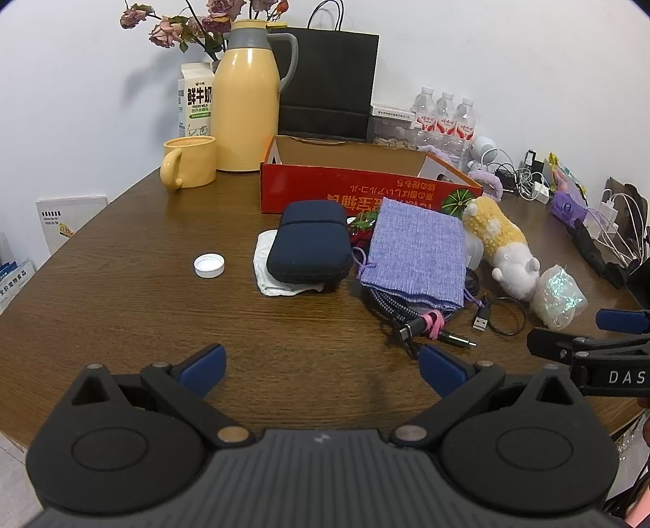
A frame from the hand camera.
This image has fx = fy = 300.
Measured from the camera, the red cardboard box near [366, 194] is 39 centimeters away.
The depth at the navy case near [310, 245] is 26 centimeters.
The camera sees the crumpled tissue near [268, 285] at a depth of 26 centimeters.
Relative to the camera, point [528, 139] sits at a depth of 75 centimeters.
Looking at the purple knit pouch near [417, 249] and point [300, 23], the one further back is point [300, 23].
